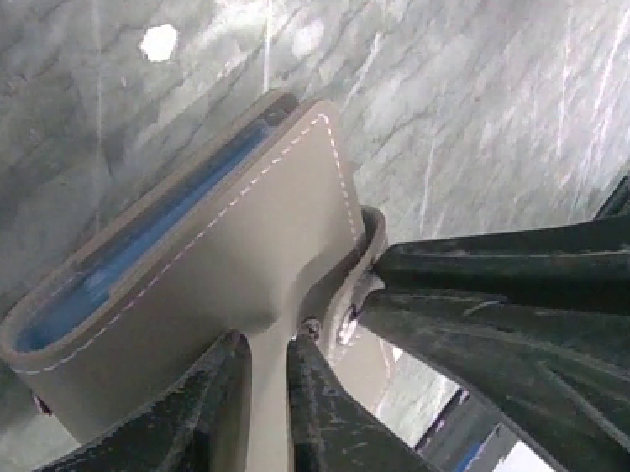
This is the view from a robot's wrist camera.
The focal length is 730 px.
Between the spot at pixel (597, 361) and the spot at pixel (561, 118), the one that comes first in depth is the spot at pixel (597, 361).
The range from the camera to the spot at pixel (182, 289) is 13 centimeters.
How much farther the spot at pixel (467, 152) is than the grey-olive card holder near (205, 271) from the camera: 11 centimeters.
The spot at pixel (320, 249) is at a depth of 16 centimeters.
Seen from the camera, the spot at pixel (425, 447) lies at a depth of 32 centimeters.
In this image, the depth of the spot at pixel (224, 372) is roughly 12 centimeters.
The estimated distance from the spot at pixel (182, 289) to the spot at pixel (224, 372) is 2 centimeters.
